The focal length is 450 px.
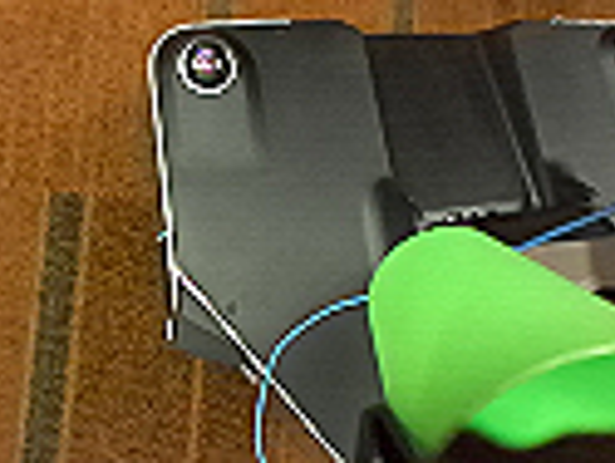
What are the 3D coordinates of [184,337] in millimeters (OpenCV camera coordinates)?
(-108, 93, 397)

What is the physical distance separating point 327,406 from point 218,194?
8.44 inches

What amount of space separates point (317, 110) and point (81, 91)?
0.409m

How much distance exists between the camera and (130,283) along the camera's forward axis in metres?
0.658

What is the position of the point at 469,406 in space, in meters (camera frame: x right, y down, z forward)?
(0.040, 0.043, 0.108)

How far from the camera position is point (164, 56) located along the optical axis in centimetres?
42.7

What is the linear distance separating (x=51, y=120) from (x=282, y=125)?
40.6cm

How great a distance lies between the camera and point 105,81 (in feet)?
2.205

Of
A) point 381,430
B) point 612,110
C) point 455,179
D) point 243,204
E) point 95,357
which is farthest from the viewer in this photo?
point 95,357

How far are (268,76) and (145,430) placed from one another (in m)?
0.523

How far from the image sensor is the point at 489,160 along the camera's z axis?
0.508 metres

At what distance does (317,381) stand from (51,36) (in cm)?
62.7

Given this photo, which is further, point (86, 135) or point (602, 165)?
point (86, 135)

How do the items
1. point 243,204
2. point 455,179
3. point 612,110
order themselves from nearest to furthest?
point 243,204 → point 455,179 → point 612,110

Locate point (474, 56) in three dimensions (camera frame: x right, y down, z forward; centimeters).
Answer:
(20.3, -21.2, 53.5)

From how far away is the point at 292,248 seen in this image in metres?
0.423

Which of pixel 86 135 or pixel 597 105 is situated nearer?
pixel 597 105

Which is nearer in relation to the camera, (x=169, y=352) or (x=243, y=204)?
(x=243, y=204)

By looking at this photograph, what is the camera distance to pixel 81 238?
649mm

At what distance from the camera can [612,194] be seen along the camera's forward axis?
1.692 feet

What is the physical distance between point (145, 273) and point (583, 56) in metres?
0.653

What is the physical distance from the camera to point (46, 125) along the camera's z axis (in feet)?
2.137

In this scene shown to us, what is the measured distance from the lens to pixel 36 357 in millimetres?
627
